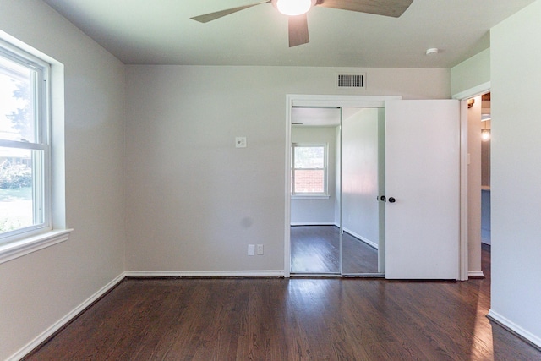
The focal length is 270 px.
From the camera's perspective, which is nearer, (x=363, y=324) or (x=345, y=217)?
(x=363, y=324)

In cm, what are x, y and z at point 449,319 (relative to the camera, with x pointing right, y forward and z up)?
(147, 224, -114)

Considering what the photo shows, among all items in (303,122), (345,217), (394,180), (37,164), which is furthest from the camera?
(303,122)

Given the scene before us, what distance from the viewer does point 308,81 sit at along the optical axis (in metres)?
3.11

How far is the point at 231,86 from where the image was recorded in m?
3.09

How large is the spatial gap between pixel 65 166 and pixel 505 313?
12.0ft

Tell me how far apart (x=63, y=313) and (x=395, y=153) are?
3.39 meters

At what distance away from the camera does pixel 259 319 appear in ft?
7.36

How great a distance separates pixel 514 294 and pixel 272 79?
2.90 metres

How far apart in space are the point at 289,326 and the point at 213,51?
2.60 meters

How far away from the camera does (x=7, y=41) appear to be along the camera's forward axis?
1.75m

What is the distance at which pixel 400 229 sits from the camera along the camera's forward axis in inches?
119

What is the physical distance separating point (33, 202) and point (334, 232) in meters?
4.34

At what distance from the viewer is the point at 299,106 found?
10.3 ft

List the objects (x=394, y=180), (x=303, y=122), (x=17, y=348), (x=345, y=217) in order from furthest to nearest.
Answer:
1. (x=303, y=122)
2. (x=345, y=217)
3. (x=394, y=180)
4. (x=17, y=348)

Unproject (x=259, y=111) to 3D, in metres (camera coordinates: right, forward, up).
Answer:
(-0.12, 3.11, 0.79)

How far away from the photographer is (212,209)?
123 inches

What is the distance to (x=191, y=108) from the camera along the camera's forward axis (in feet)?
10.1

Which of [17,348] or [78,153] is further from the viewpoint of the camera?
[78,153]

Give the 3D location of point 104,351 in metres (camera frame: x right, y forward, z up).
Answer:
(-1.11, 1.83, -1.14)

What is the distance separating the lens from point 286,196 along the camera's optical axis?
123 inches

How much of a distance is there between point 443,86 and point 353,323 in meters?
2.77

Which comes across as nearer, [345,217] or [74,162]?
[74,162]
